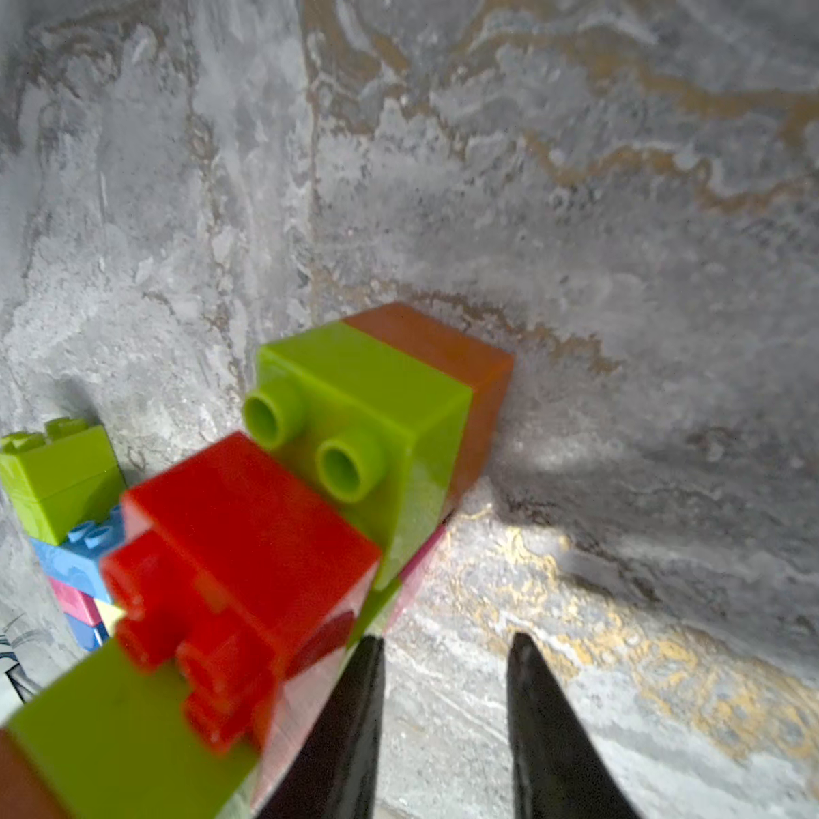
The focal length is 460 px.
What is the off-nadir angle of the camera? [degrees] 41 degrees
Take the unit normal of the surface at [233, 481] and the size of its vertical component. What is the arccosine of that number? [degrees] 82 degrees
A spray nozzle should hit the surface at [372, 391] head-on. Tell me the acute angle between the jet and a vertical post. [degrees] 87 degrees
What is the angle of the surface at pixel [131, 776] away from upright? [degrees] 14 degrees
